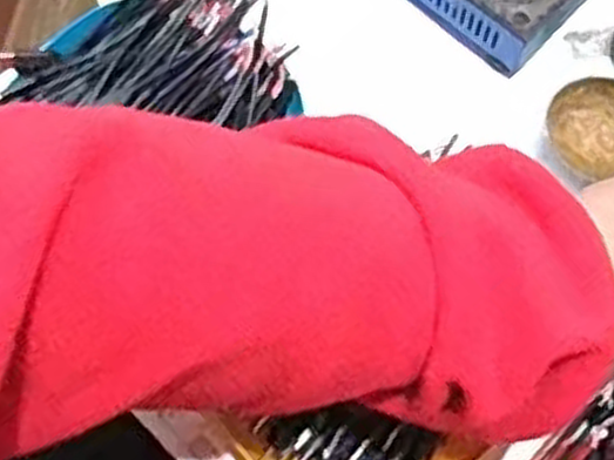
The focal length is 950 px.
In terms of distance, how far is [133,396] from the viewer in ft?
0.978

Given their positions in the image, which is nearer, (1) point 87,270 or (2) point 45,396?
(1) point 87,270

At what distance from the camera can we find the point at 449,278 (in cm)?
30.8

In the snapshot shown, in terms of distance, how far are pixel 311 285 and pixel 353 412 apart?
14.2 centimetres

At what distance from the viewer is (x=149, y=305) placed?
0.880 feet

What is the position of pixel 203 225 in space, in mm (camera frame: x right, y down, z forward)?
(-29, -2, 274)

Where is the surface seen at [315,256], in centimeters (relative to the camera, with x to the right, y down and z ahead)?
(0.3, 0.8, 29.3)

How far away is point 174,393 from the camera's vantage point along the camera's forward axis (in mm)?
316

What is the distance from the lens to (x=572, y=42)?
52.7 centimetres

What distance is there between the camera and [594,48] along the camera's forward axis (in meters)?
0.524

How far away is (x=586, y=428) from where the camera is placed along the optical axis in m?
0.418

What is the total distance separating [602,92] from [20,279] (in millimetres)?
336

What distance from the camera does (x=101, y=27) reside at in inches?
19.52

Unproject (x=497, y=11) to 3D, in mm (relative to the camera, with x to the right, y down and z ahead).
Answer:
(100, -116, 484)

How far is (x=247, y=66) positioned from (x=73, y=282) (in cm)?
24.7

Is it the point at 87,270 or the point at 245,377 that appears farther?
the point at 245,377

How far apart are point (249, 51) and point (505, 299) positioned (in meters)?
0.232

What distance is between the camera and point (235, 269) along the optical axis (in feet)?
0.908

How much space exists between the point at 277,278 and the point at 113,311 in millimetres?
47
